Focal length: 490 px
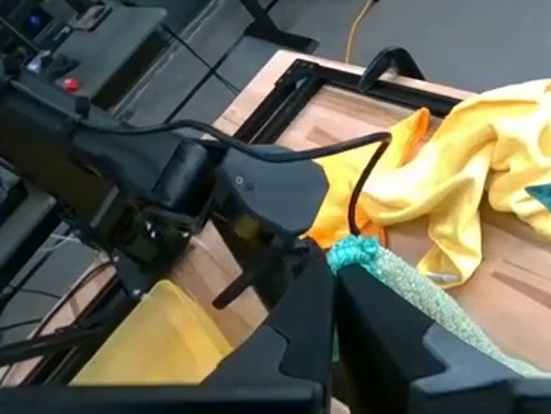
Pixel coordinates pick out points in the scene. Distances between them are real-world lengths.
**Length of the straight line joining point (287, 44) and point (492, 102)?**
about 95.8 in

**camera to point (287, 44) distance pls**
about 109.0 in

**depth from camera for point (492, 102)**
about 19.0 in

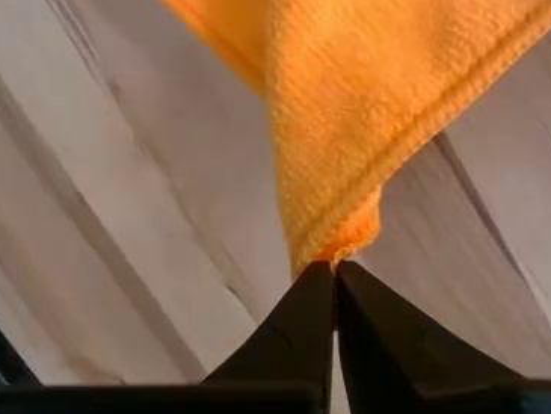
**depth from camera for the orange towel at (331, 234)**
about 4.7 in

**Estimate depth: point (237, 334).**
about 7.8 in

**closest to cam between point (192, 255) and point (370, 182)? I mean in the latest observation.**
point (370, 182)

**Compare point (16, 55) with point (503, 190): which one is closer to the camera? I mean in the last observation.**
point (503, 190)

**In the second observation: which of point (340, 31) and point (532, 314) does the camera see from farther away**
point (532, 314)

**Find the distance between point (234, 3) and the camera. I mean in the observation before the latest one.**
about 137.2 in

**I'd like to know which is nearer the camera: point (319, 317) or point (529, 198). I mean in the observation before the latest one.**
point (319, 317)

